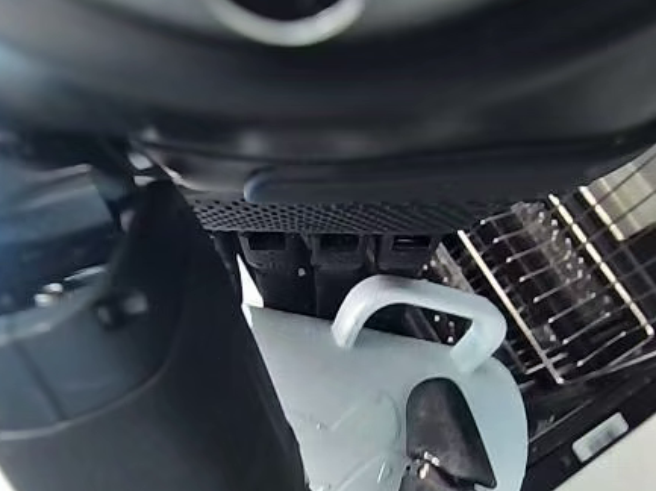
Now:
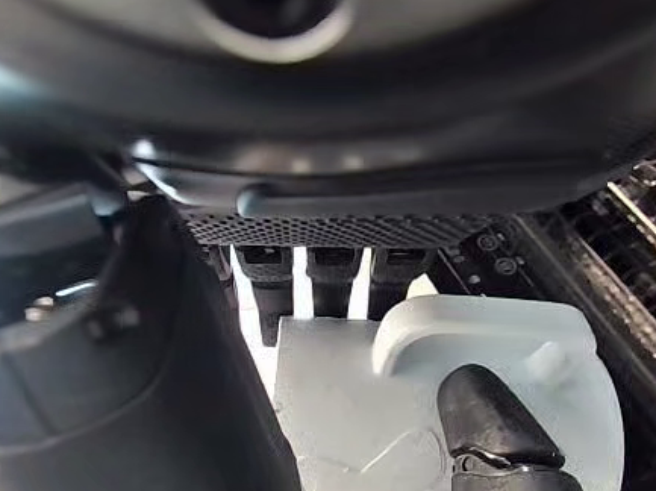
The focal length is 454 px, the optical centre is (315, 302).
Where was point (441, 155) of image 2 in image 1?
on the gripper
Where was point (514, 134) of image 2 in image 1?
on the gripper
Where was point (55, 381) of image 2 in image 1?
moved
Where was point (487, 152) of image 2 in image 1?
on the gripper
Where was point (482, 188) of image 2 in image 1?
on the gripper
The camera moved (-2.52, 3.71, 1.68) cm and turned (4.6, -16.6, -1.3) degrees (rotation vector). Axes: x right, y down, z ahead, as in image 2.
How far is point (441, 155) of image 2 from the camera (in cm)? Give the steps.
In image 1: it moves with the camera, so can't triangulate
Estimated depth ≈ 5.3 cm
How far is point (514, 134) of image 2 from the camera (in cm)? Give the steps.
In image 1: it moves with the camera, so can't triangulate
Estimated depth ≈ 5.1 cm
